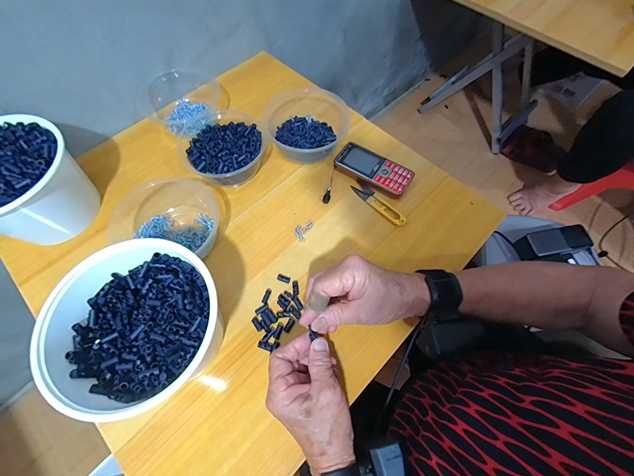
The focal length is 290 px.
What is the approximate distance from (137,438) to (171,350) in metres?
0.13

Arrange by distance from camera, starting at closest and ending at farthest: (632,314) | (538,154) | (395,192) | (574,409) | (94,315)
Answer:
(574,409) < (632,314) < (94,315) < (395,192) < (538,154)

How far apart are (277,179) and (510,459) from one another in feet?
1.44

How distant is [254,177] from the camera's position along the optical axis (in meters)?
0.51

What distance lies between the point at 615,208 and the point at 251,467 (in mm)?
1354

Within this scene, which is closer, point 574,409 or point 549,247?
point 574,409

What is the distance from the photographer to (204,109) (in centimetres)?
54.8

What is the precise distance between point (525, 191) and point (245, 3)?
3.338ft

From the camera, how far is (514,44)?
90.2 centimetres

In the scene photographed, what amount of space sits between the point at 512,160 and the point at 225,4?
1122mm

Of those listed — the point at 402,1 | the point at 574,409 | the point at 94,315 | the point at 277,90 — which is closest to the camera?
the point at 574,409

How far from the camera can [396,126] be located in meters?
1.25

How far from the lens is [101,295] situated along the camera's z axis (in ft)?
1.08

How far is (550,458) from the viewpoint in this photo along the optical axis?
21.4 centimetres

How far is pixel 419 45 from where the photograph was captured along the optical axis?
1.15m

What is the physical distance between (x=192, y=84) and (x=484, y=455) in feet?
2.33

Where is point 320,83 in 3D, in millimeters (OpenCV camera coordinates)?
(10, -456, 865)

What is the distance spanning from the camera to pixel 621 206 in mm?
1003

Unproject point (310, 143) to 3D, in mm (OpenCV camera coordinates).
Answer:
(-12, -165, 513)

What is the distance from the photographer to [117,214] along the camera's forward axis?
0.41m

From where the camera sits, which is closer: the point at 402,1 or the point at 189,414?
the point at 189,414

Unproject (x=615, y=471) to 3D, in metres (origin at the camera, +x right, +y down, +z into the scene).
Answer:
(0.186, 0.146, 0.183)
